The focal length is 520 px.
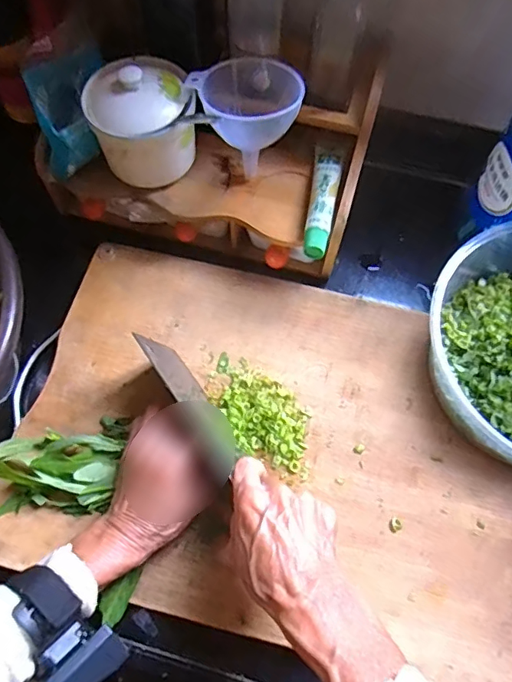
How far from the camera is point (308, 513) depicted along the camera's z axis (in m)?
0.36

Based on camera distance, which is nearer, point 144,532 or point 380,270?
point 144,532

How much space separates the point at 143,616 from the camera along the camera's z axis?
48.8 cm

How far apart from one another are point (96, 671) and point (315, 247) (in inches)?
14.76

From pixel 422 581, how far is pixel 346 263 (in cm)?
32.4

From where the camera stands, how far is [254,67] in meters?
0.48

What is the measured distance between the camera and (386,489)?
46.6 cm

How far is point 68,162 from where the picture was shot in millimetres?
501

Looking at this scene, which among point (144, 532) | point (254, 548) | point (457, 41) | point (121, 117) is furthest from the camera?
point (457, 41)

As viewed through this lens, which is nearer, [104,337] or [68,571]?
[68,571]

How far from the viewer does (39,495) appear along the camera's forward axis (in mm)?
451

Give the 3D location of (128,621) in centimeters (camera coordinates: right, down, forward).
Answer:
(-11.8, 26.1, 48.3)

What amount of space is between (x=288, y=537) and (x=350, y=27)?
16.64 inches

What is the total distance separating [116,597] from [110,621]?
18 mm

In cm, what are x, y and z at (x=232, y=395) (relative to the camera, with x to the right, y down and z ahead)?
(-2.2, 5.2, 49.1)

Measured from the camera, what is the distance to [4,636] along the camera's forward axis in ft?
1.13

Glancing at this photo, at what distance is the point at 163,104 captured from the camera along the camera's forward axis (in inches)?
18.17

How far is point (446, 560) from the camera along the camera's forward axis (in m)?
0.44

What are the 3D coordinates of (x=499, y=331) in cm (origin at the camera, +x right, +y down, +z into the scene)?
(21.6, -0.9, 46.2)

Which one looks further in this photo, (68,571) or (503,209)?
(503,209)

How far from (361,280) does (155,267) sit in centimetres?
22.5

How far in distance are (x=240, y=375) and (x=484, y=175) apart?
0.32 m

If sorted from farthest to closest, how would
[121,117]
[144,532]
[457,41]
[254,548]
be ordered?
[457,41] → [121,117] → [144,532] → [254,548]
